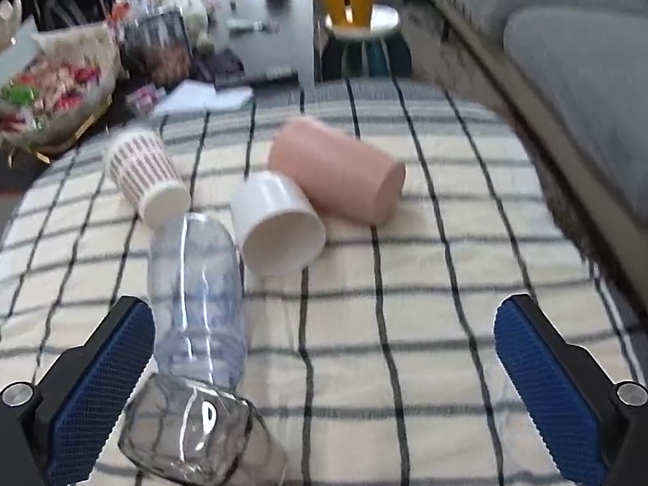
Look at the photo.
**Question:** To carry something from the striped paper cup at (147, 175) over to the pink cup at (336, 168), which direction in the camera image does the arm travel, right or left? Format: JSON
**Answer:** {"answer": "right"}

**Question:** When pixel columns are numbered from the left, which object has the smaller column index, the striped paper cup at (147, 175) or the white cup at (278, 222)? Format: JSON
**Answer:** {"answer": "the striped paper cup"}

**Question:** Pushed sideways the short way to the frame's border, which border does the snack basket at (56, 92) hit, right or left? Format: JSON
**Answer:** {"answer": "left"}

